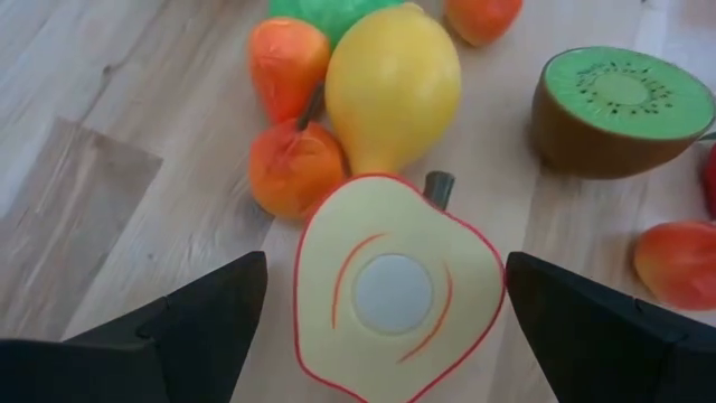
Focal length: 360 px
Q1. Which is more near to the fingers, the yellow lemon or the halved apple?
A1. The halved apple.

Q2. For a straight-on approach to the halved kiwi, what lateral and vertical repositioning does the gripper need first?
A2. Right: 7.2 centimetres / up: 4.6 centimetres.

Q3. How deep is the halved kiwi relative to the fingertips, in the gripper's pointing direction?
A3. 2.0 centimetres.

